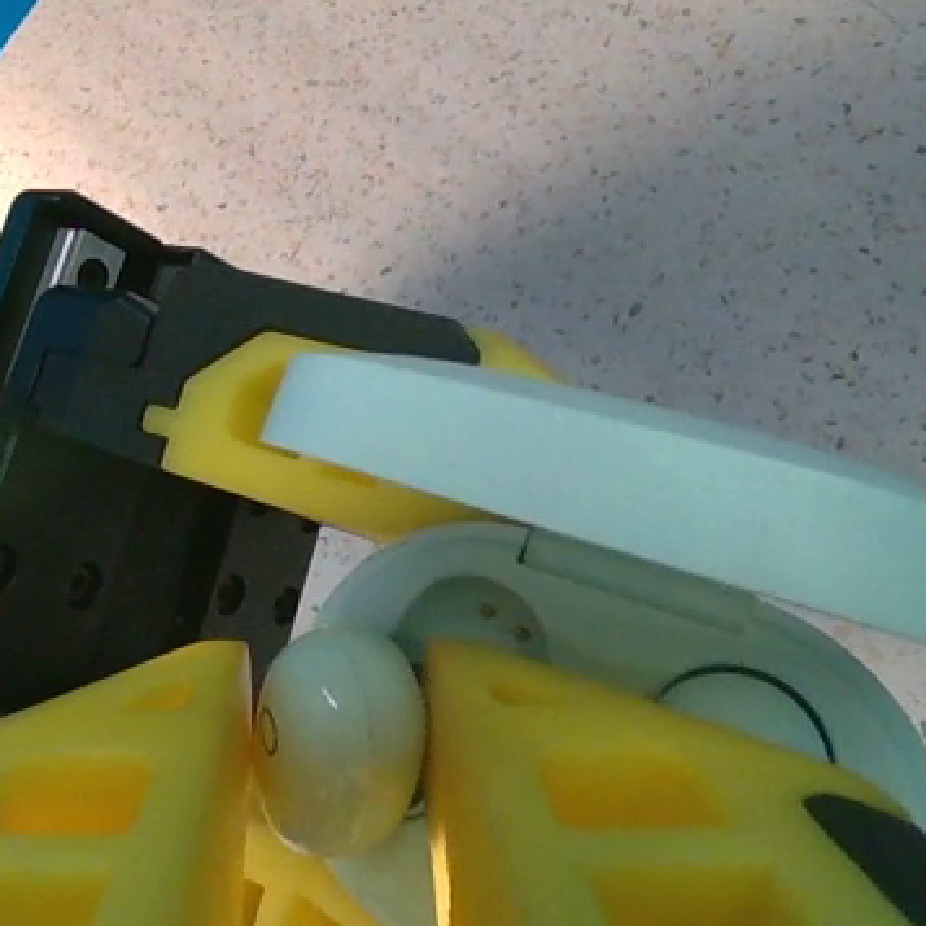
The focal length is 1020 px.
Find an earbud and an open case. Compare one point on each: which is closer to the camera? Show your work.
Earbud: pixel (341, 743), depth ≈ 8.2 cm
Open case: pixel (657, 488), depth ≈ 6.1 cm
Compare the depths: 6.1 < 8.2
Closer to the camera: open case
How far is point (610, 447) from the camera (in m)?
0.063
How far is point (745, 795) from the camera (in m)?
0.063
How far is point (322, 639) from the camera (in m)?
0.088
